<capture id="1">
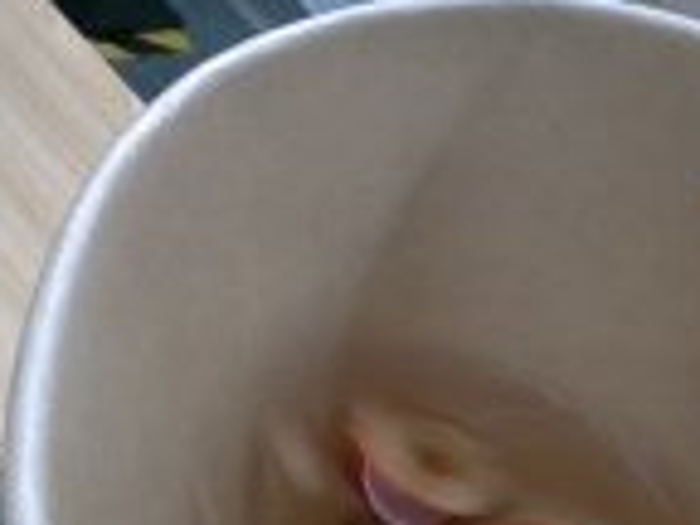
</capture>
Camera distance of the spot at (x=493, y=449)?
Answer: About 5.5 inches.
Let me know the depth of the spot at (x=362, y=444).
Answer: About 5.3 inches.
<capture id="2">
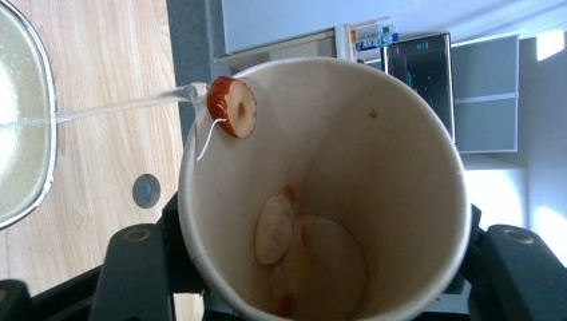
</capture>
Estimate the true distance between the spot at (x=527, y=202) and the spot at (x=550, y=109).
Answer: About 25.9 inches.
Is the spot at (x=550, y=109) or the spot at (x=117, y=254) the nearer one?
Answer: The spot at (x=117, y=254).
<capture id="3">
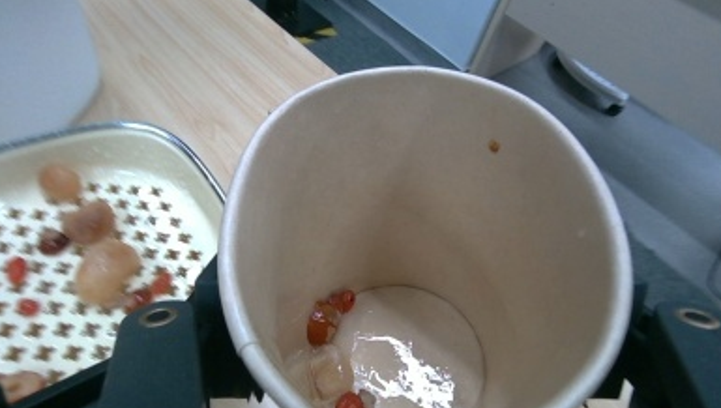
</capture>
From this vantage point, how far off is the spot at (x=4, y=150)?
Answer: About 8.2 inches.
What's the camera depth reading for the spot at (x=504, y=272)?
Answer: About 4.9 inches.
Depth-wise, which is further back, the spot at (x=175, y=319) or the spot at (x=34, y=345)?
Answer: The spot at (x=34, y=345).
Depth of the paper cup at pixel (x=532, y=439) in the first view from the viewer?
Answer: About 5.4 inches.
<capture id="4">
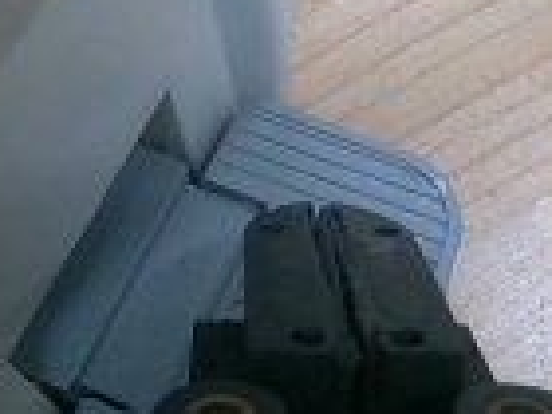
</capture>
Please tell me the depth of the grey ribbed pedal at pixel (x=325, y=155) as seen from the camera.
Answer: About 4.6 inches.
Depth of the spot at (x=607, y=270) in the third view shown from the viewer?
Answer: About 2.9 inches.
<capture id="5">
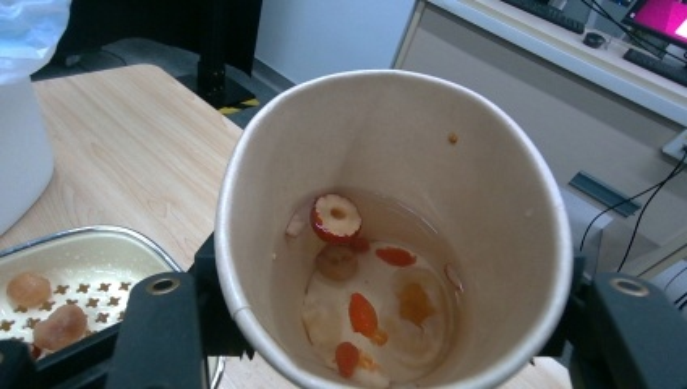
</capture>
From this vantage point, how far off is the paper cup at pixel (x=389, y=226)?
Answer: About 5.5 inches.
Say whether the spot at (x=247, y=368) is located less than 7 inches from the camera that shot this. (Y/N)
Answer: N.
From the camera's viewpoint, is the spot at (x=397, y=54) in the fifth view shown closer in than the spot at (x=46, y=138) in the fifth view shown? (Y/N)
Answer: N.
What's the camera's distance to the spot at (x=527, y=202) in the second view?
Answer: About 80.7 inches.
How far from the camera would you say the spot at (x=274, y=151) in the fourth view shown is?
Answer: About 4.6 inches.
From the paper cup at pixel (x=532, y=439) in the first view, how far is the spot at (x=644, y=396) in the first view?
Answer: About 0.7 inches.
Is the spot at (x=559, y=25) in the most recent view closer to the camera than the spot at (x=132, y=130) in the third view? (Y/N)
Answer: N.
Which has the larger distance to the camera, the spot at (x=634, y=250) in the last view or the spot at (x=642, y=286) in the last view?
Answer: The spot at (x=634, y=250) in the last view.
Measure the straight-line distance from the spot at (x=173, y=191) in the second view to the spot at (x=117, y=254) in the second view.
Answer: About 16.7 inches.
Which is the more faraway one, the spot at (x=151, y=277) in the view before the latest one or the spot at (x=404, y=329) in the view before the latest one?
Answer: The spot at (x=151, y=277) in the view before the latest one.
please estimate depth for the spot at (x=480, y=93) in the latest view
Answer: About 51.5 inches.
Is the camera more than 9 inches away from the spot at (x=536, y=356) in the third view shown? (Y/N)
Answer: N.
